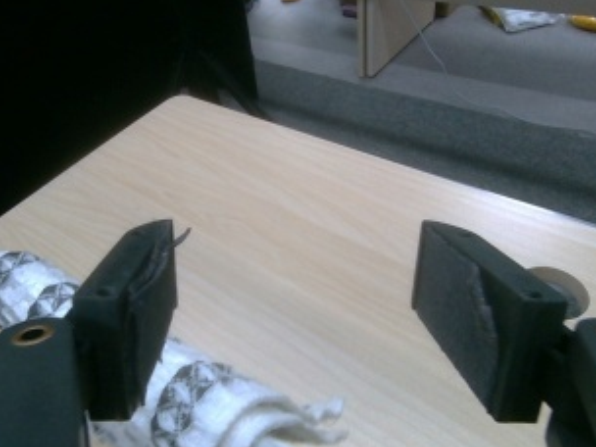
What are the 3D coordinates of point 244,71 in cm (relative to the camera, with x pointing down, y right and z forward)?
(-50.8, -18.3, 140.6)

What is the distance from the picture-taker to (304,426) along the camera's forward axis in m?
0.145

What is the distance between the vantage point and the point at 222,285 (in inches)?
15.46

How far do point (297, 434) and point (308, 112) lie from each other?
158.7 centimetres

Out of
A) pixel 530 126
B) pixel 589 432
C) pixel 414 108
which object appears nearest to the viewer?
pixel 589 432

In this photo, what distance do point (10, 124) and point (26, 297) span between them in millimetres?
1094

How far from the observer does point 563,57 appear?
5.462ft

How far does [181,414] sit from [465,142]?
1.451 meters

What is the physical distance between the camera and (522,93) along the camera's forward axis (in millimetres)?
1554

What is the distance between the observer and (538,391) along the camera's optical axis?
0.245 feet

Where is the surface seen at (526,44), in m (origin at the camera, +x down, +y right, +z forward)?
(-0.707, 0.892, 1.756)

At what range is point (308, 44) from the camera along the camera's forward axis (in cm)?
199.6

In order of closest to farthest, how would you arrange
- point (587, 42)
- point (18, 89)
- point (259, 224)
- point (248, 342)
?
point (248, 342) < point (259, 224) < point (18, 89) < point (587, 42)

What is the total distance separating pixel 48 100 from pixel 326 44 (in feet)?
4.250

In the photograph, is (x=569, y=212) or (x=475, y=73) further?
(x=475, y=73)

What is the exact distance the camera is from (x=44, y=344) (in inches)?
2.31

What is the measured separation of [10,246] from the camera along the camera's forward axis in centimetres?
45.8

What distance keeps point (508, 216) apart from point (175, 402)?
372mm

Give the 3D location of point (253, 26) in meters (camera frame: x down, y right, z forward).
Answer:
(-1.036, -0.235, 2.211)

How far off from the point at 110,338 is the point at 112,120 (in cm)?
138.7

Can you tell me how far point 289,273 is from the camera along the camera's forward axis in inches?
15.51

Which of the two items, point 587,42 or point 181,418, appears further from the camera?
point 587,42

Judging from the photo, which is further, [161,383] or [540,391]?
[161,383]
